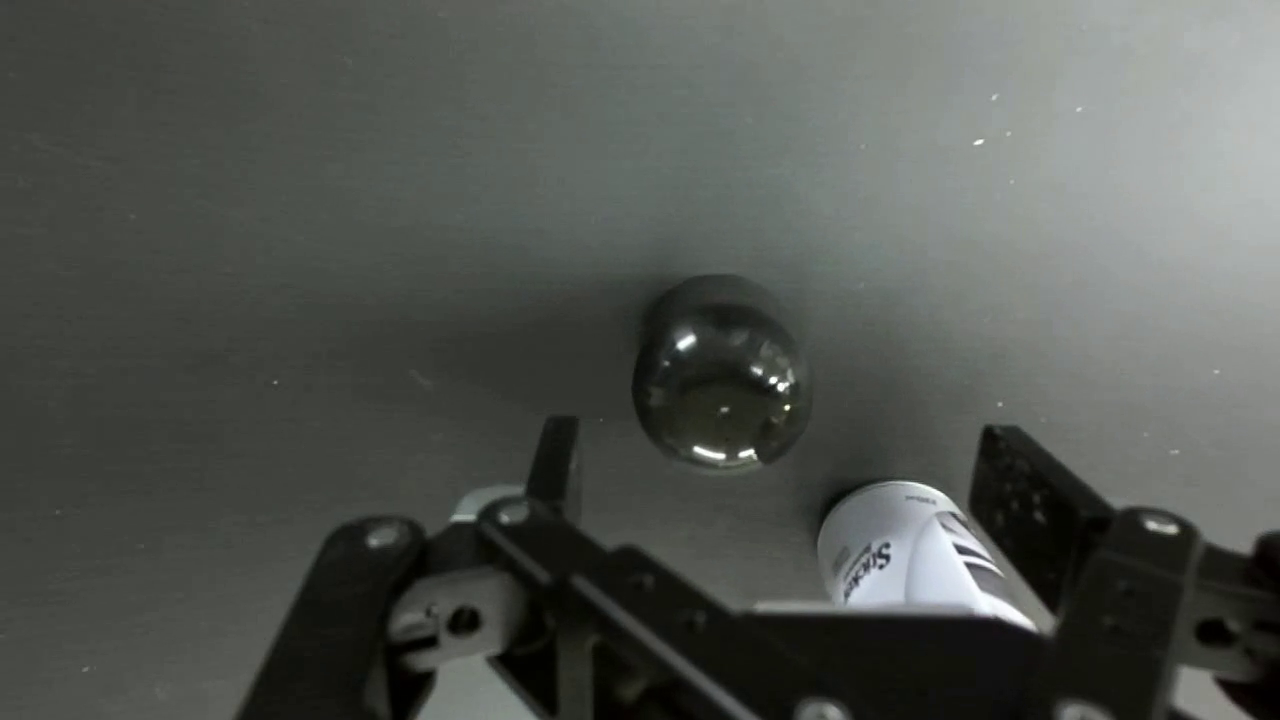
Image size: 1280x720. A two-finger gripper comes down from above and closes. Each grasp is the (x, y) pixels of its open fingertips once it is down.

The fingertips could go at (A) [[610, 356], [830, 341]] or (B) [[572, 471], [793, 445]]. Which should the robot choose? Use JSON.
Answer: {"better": "A", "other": "slips"}

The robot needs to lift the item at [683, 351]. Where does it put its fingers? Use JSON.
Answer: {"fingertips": [[604, 380], [839, 355]]}

